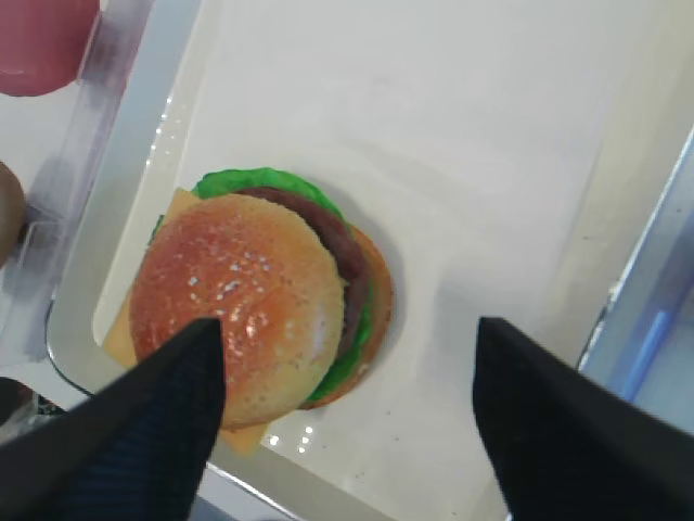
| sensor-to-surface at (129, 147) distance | 11.5 in |
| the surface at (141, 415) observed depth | 3.1 in |
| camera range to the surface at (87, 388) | 11.6 in |
